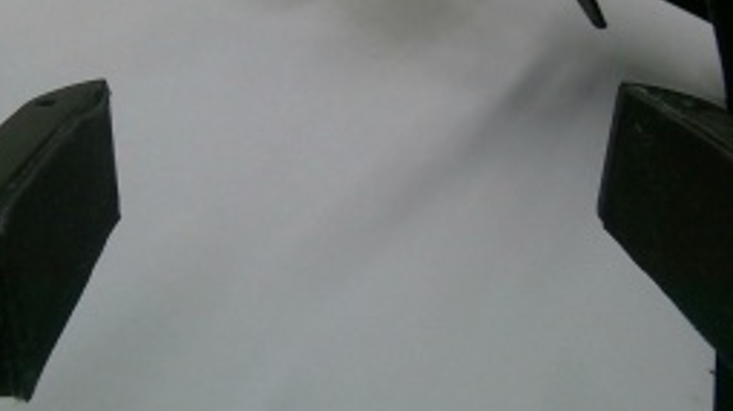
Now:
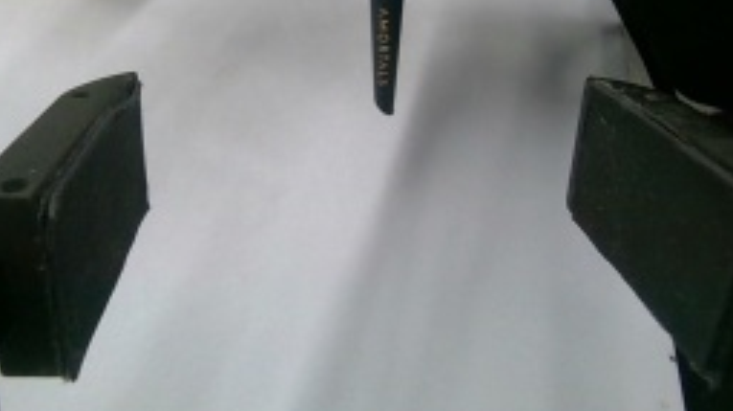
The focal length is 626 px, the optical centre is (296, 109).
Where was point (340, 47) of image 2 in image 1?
[477, 70]
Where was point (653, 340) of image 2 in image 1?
[695, 358]
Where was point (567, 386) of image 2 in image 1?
[616, 361]
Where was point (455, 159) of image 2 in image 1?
[557, 178]
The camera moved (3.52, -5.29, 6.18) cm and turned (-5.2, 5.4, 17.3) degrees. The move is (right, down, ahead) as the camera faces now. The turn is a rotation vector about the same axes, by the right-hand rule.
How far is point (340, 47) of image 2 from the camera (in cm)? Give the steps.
In image 1: (477, 70)
Lens distortion: small
Without the rotation = (477, 70) rotated by (5.2, -5.4, -17.3) degrees = (389, -28)
Shift in y = -28 - 47 = -75 px
Pixels from centre = -28 - 109 = -137 px
Depth = (focal length * move down - pixels from centre * move ahead) / shift = (626 * (-5.29) - (-137) * 6.18) / (-75) = (-3311.54 - (-846.66)) / (-75) = -2464.88 / (-75) = 32.9 cm
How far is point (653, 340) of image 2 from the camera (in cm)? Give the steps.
In image 1: (695, 358)
Lens distortion: small
Without the rotation = (695, 358) rotated by (5.2, -5.4, -17.3) degrees = (652, 173)
Shift in y = 173 - 340 = -167 px
Pixels from centre = 173 - 109 = 64 px
Depth = (focal length * move down - pixels from centre * move ahead) / shift = (626 * (-5.29) - 64 * 6.18) / (-167) = (-3311.54 - 395.52) / (-167) = -3707.06 / (-167) = 22.2 cm
